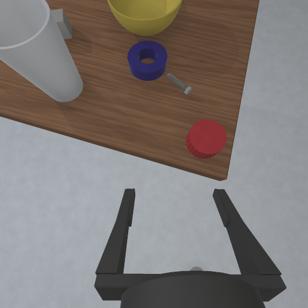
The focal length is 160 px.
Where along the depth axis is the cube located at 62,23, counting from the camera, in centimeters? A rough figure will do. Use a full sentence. The estimated depth of the cube located at 62,23 from the camera is 28 cm.
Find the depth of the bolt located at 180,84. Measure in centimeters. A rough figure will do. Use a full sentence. The estimated depth of the bolt located at 180,84 from the camera is 26 cm.
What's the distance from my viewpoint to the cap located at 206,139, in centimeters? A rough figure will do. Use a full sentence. From the viewpoint of this photo, the cap located at 206,139 is 22 cm away.
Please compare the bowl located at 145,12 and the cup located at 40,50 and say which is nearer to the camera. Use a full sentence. Between the bowl located at 145,12 and the cup located at 40,50, the one more in the foreground is the cup.
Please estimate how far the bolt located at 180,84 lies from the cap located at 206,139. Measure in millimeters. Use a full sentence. As the crow flies, the bolt located at 180,84 to the cap located at 206,139 is 108 mm.
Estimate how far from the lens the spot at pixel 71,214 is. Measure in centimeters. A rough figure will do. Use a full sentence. The spot at pixel 71,214 appears at a camera distance of 99 cm.
